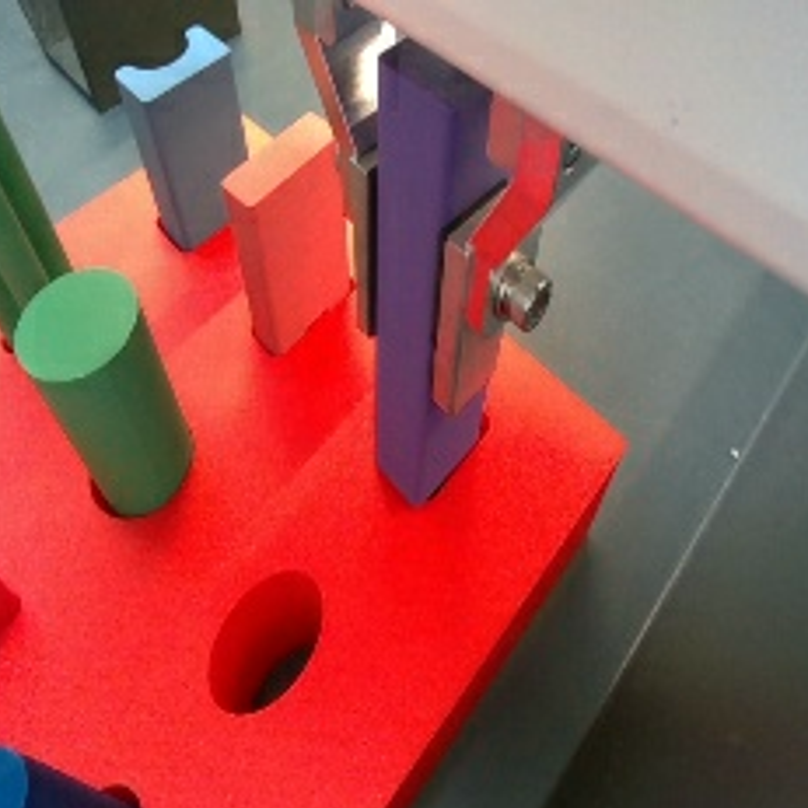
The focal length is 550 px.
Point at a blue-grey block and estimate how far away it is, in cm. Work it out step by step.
Location: (187, 120)
Edges: (140, 154), (240, 122)
Size in the image = sqrt((240 - 140)^2 + (154 - 122)^2) = 105 px
True size ≈ 4.0 cm
Depth = focal length * true size / size in the image = 550 * 4.0 / 105 = 21.0 cm
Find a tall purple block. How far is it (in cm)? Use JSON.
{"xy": [435, 120], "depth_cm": 10.5}
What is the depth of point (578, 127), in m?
0.07
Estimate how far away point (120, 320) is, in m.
0.15
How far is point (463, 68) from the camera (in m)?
0.08
